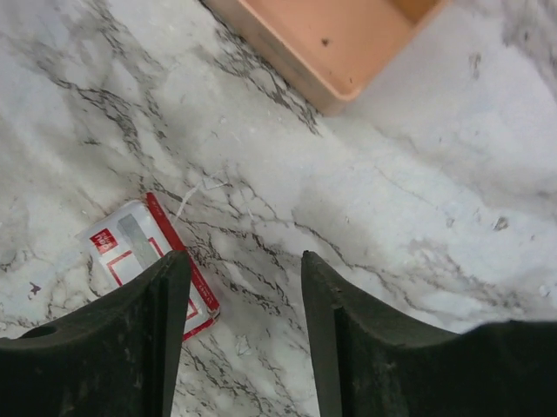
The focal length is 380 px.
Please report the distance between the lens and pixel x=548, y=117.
19.1 centimetres.
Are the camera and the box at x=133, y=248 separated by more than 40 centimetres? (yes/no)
No.
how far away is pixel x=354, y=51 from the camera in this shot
18.3 centimetres.
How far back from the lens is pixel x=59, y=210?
18.9 centimetres.
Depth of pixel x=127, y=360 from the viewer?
7.6 centimetres.
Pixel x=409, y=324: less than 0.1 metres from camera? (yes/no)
Yes.
